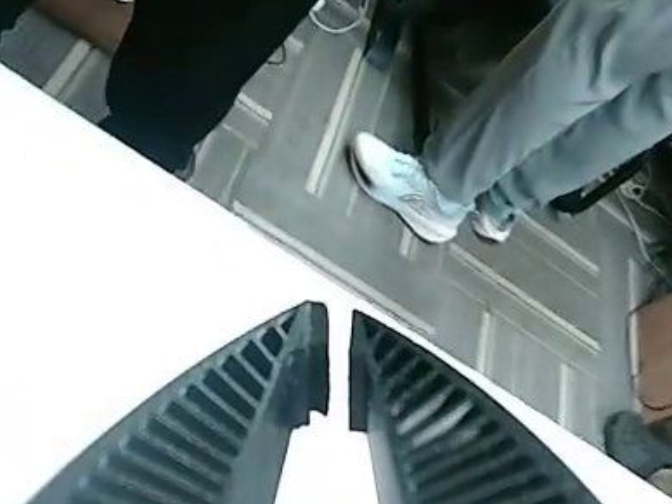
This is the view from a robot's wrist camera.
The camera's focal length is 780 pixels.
closer to camera: pixel (x=252, y=298) or pixel (x=388, y=241)?
Pixel (x=252, y=298).
How far does pixel (x=458, y=305) lie from the point of view of this shot, in meters?
1.60 m.
Say the depth of pixel (x=459, y=125). Answer in meters.
1.53 m.
At what distance from the camera does pixel (x=523, y=381) appear, in meters?
1.61 m.
How far is pixel (x=458, y=305) from pixel (x=459, y=125), in meters?
0.37 m.
Along the viewing direction, how far away is pixel (x=146, y=175), in meters?
0.42 m.
How far off is pixel (x=553, y=319) from whoever took this picture, in meters?
1.76 m.
